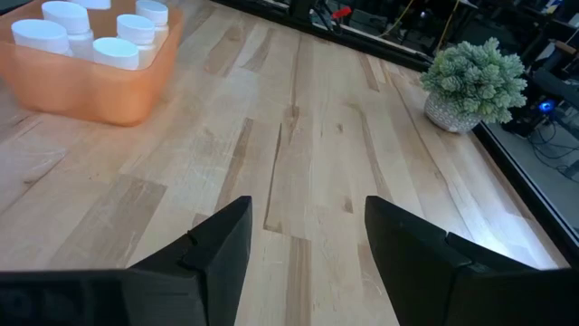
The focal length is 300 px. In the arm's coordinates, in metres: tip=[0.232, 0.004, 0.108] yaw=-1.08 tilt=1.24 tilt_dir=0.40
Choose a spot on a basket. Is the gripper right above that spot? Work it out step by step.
Basket: pixel (90, 78)
Going straight down, the gripper lands: below the picture
Offset right in the picture ≈ -0.170 m
Offset up in the picture ≈ 0.169 m
Picture right, in the arm's axes = (cos(yaw), sin(yaw)) = (cos(-1.08), sin(-1.08)) = (0.471, -0.882)
Picture up, in the arm's axes = (-sin(yaw), cos(yaw)) = (0.882, 0.471)
Move = offset right × picture right + offset up × picture up = -0.170 × (0.471, -0.882) + 0.169 × (0.882, 0.471) = (0.069, 0.230) m
Goal = tip + move = (0.232, 0.004) + (0.069, 0.230) = (0.301, 0.234) m
Distance to move = √(0.069² + 0.230²) = 0.240 m
Lined up (within 0.02 m)? 0.240 ≥ 0.02, so no
